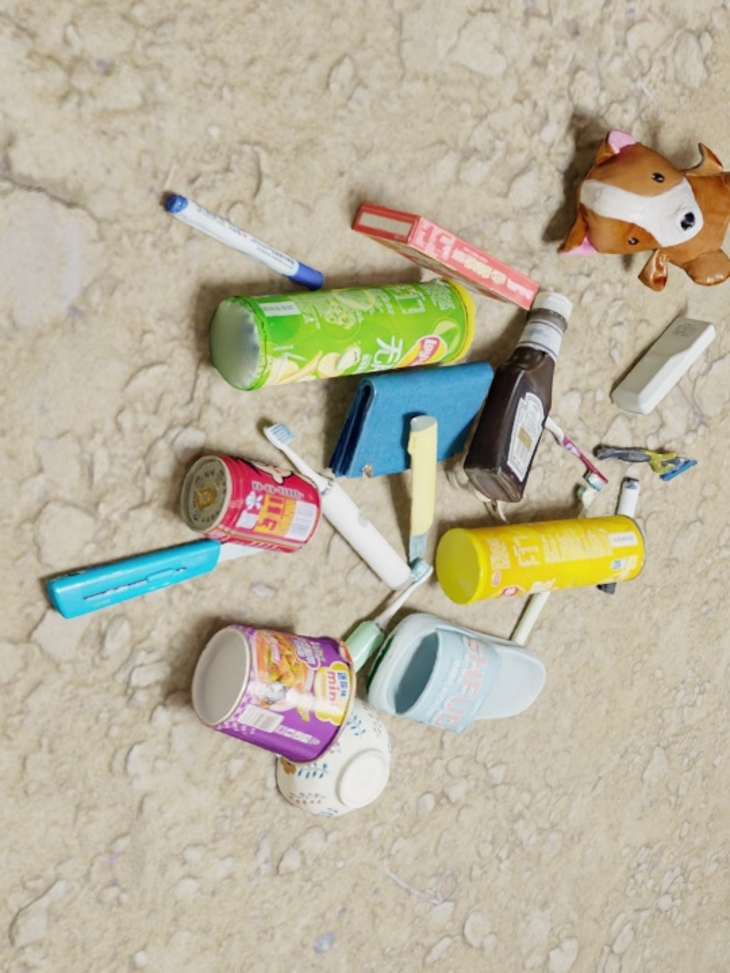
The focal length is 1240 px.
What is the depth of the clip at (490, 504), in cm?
116.7
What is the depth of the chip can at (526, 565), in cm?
119.9
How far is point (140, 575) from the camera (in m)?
0.958
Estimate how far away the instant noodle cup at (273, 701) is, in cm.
101.6
